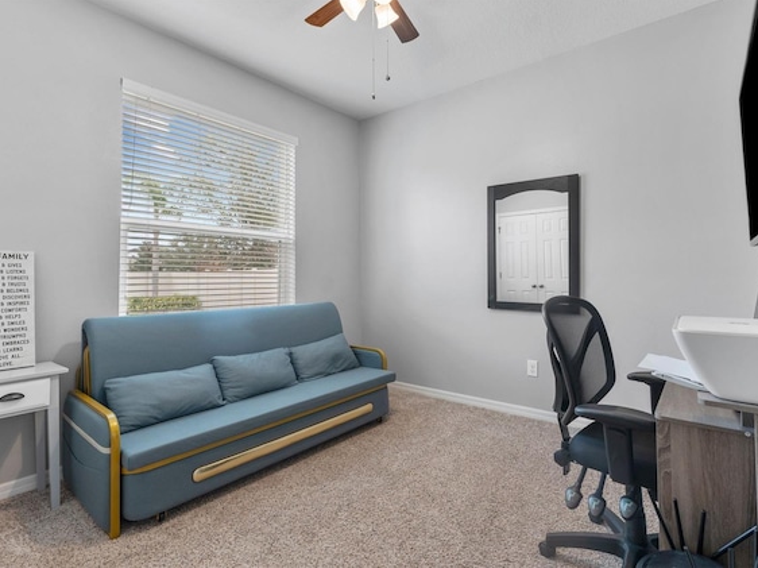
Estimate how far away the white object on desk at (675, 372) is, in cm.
120.1
